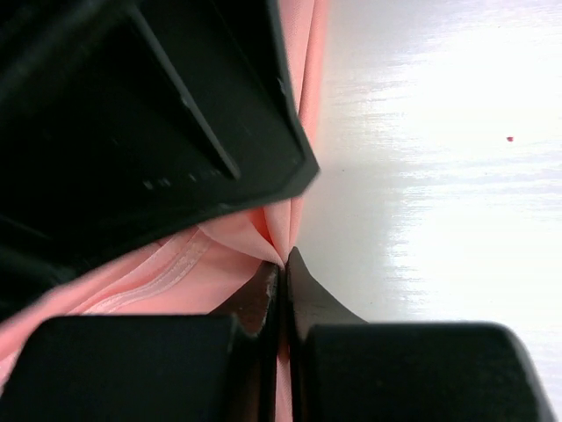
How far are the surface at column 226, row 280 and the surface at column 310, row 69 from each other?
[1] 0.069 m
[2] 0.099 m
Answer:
2
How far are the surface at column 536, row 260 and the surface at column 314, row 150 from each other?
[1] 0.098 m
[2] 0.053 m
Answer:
1
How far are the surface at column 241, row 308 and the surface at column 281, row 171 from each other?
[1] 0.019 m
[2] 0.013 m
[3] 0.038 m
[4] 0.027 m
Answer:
3
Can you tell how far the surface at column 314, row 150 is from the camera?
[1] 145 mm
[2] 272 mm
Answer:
1
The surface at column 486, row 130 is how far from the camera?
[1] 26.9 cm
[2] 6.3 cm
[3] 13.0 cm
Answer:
3
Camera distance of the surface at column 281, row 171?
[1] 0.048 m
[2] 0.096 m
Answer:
2
